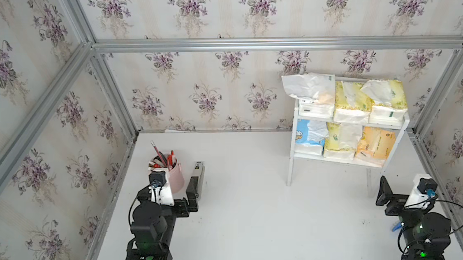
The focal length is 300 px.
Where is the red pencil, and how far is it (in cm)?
(160, 153), 99.2 cm
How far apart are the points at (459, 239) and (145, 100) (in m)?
1.189
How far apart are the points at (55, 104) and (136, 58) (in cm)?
33.4
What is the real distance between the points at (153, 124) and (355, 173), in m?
0.827
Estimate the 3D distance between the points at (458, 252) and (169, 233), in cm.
84.5
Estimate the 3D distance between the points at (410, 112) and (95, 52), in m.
1.172
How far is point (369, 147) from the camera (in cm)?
91.4
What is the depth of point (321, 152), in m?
0.919
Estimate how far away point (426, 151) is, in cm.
122.9
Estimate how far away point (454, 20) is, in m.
0.936
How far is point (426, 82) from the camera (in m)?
1.095
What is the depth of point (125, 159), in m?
1.193
